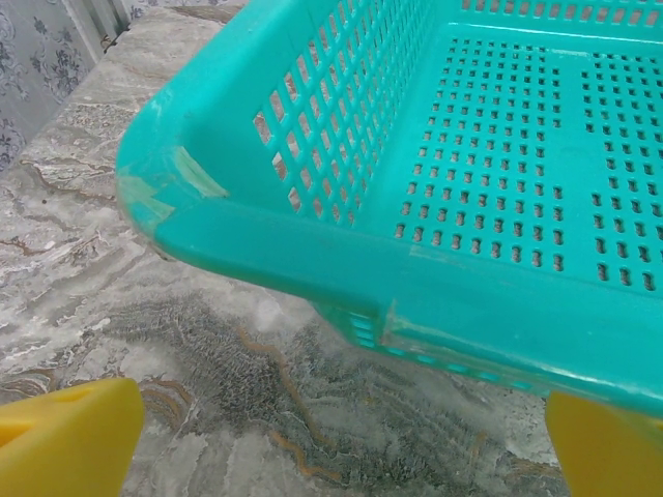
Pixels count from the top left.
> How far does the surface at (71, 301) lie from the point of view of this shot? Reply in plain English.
From the lens, the surface at (71, 301) is about 18.3 cm away.
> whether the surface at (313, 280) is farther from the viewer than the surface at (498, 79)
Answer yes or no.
No.
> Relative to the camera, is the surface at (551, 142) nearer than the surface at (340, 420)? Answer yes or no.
No.
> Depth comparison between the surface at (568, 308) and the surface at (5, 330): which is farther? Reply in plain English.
Comparing the surface at (568, 308) with the surface at (5, 330), the object at greater depth is the surface at (5, 330).
